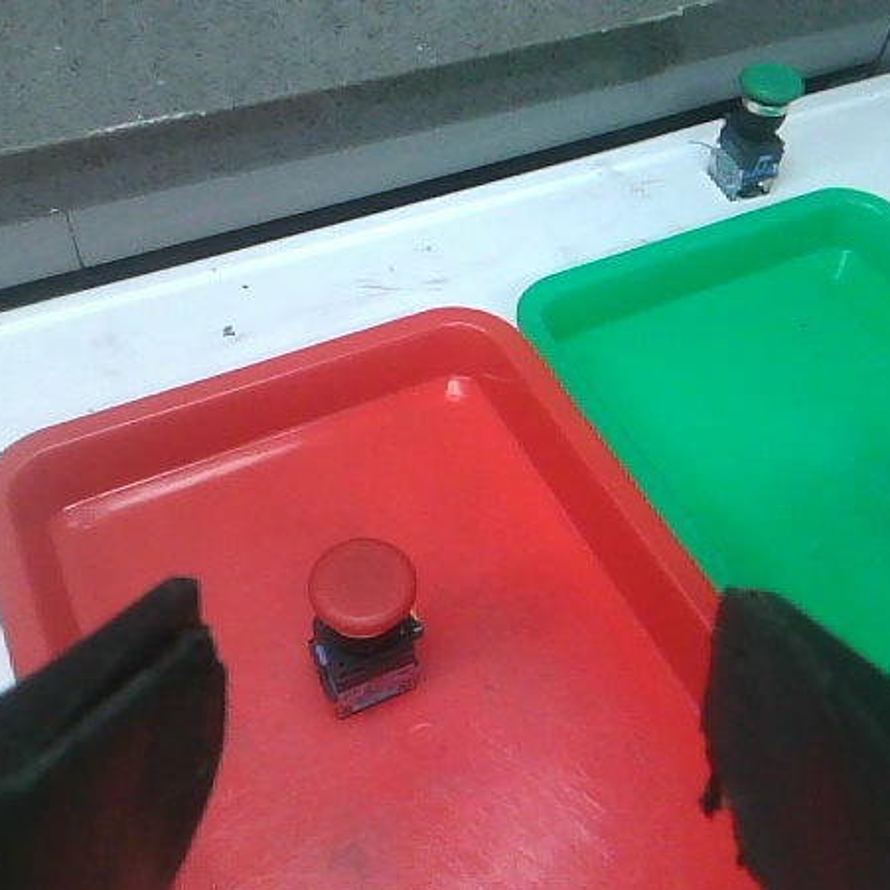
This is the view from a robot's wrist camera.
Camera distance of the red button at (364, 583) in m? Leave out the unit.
0.338
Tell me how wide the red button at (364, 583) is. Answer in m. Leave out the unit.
0.037
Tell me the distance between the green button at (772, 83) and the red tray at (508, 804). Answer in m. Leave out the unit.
0.440
